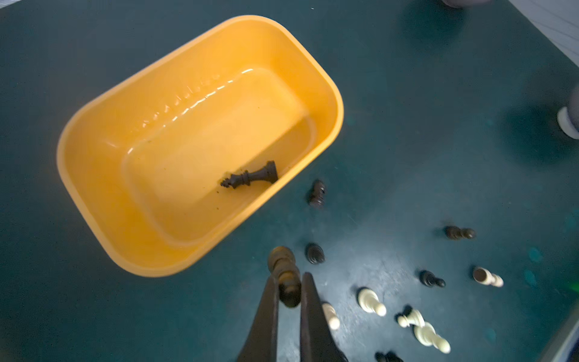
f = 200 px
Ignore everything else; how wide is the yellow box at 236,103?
Looks like 161 millimeters.
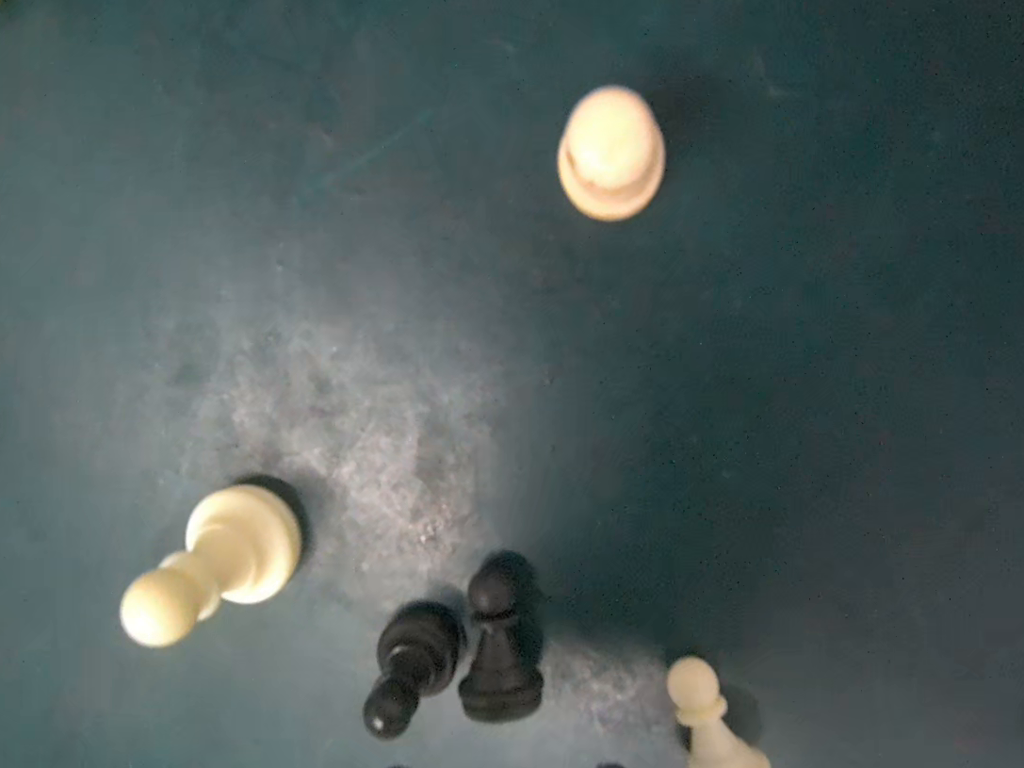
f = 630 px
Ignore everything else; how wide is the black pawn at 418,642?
Looks like 14 millimeters.
